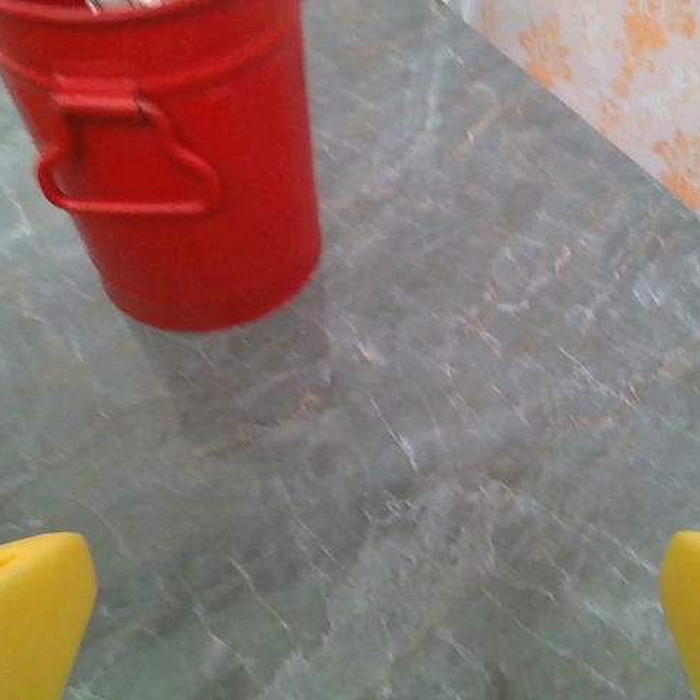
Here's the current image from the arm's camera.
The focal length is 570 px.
### Gripper pointing at the red bucket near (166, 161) with under 3.4 cm of offset from its axis? True or false?
false

### Range to the red bucket? Tell me briefly.
Roughly 14.7 cm.

